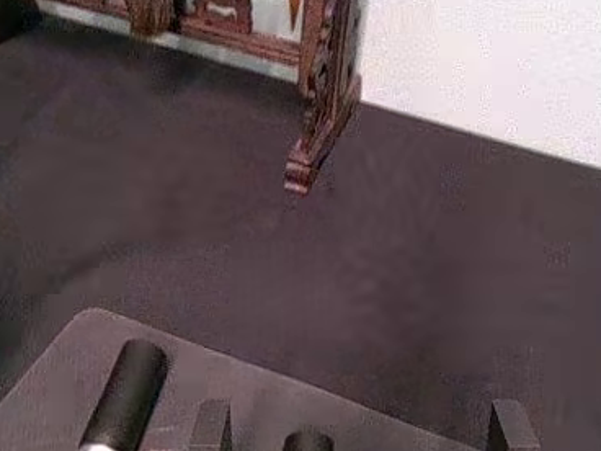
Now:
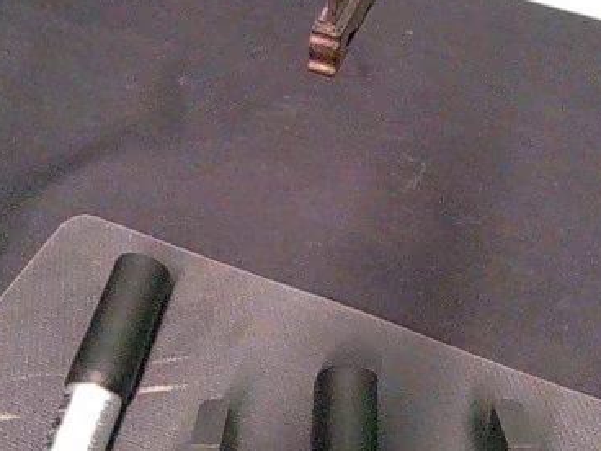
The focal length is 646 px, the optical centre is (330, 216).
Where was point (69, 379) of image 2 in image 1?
[83, 440]
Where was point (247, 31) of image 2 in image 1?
[235, 156]
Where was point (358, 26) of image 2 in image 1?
[327, 153]
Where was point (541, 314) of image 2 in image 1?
[472, 394]
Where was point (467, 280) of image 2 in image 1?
[412, 365]
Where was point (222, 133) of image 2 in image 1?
[212, 241]
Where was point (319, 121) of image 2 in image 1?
[293, 233]
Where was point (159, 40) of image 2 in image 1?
[161, 162]
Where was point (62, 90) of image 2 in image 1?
[79, 204]
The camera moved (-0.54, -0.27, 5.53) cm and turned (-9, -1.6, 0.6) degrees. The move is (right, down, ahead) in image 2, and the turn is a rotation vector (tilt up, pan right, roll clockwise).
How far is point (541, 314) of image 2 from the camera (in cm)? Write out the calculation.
In image 1: (472, 394)
Lens distortion: small
Corrected for the turn = (472, 394) rotated by (9, 1.6, -0.6) degrees = (488, 288)
Disparity in x = 488 − 541 = -53 px
Pixels from centre = 488 − 330 = 158 px
Depth = (focal length × move right − pixels from centre × move ahead) / disparity = (646 × (-0.54) − 158 × 5.53) / (-53) = (-348.84 − 873.74) / (-53) = -1222.58 / (-53) = 23.1 cm
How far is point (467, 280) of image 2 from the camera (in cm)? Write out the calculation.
In image 1: (412, 365)
Lens distortion: small
Corrected for the turn = (412, 365) rotated by (9, 1.6, -0.6) degrees = (429, 260)
Disparity in x = 429 − 467 = -38 px
Pixels from centre = 429 − 330 = 99 px
Depth = (focal length × move right − pixels from centre × move ahead) / disparity = (646 × (-0.54) − 99 × 5.53) / (-38) = (-348.84 − 547.47) / (-38) = -896.31 / (-38) = 23.6 cm
